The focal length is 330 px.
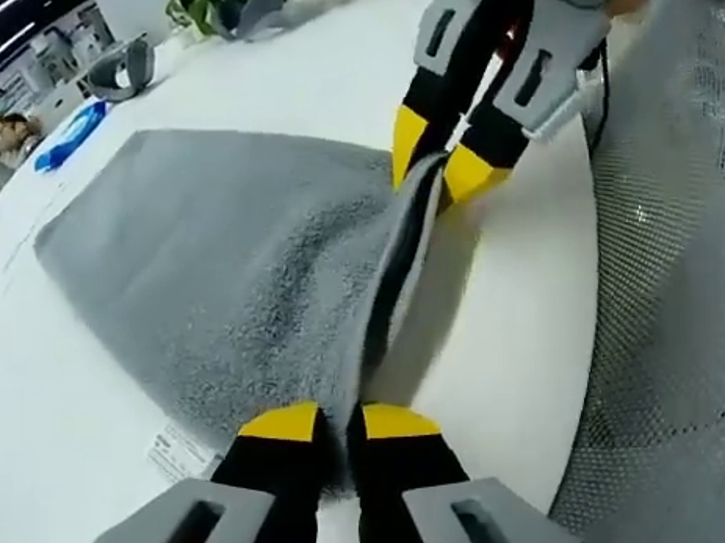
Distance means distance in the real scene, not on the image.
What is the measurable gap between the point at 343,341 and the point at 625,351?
0.131 metres

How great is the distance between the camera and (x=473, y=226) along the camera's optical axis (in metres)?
0.168

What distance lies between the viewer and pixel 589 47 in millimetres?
79

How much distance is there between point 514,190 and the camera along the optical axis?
177 millimetres

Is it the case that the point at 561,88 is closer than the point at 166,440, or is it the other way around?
the point at 561,88

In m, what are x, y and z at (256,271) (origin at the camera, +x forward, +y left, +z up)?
(0.153, 0.051, 0.000)

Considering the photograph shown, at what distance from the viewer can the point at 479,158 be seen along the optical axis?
13.3cm

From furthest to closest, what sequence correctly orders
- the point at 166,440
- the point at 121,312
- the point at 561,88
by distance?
the point at 121,312 → the point at 166,440 → the point at 561,88

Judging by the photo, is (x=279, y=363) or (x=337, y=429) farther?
(x=279, y=363)

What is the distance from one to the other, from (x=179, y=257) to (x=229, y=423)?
101 millimetres

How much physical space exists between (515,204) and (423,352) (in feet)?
0.329

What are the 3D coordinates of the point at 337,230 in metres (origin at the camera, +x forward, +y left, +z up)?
(0.162, 0.012, 0.020)

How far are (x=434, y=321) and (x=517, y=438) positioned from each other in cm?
6.4

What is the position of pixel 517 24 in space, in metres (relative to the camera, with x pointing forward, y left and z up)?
(0.112, -0.076, 0.116)

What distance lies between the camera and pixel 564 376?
0.389ft

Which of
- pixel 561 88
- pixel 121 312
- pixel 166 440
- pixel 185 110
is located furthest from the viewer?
pixel 185 110

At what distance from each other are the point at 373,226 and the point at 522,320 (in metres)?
0.084

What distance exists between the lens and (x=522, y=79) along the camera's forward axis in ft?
0.350

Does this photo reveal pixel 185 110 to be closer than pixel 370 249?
No

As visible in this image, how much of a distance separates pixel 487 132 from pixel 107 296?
0.227m

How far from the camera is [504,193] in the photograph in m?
0.177

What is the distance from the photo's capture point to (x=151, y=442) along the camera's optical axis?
0.407ft

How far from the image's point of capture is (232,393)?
123 mm
